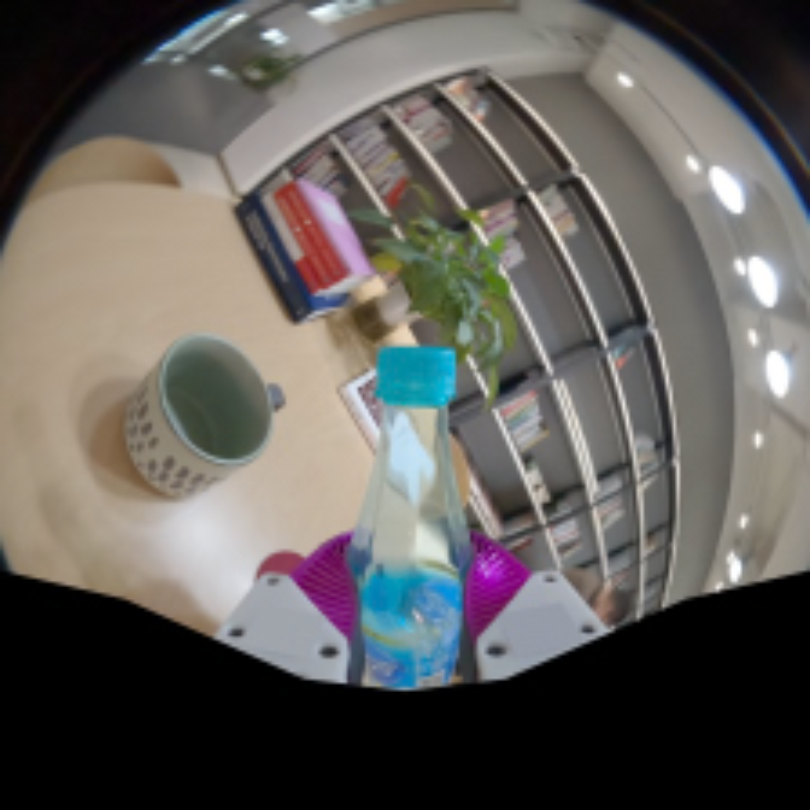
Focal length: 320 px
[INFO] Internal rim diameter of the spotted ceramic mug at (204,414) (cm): 9.1 cm
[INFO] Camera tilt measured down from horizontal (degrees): 19 deg
